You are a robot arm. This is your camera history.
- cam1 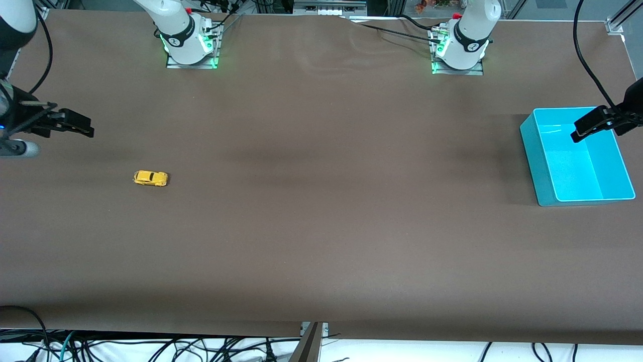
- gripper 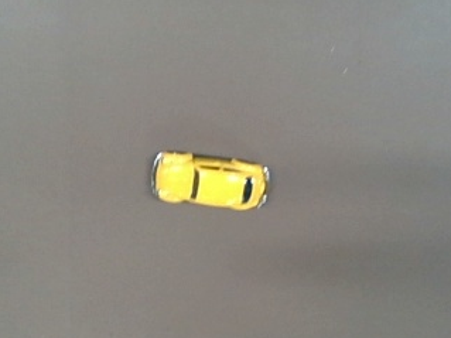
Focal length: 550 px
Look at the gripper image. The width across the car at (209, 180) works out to 4cm.
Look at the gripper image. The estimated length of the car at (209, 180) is 11cm.
